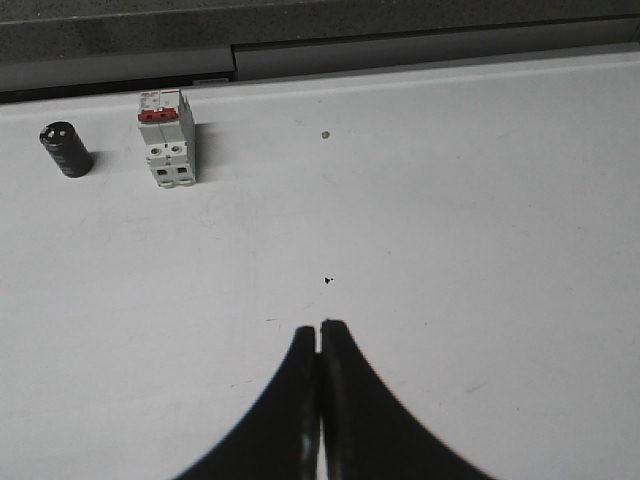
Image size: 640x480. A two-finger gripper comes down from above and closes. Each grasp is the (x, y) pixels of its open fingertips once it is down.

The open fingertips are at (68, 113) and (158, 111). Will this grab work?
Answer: No

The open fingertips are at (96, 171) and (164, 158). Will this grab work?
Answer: No

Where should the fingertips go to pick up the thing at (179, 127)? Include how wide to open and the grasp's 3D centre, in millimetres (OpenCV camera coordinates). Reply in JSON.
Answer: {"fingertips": [[133, 135], [198, 129]], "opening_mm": 58, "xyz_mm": [-136, -87, 446]}

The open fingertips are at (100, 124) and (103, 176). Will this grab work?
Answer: No

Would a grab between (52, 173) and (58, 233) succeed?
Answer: No

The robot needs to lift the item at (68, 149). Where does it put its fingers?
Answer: [[43, 169], [97, 144]]

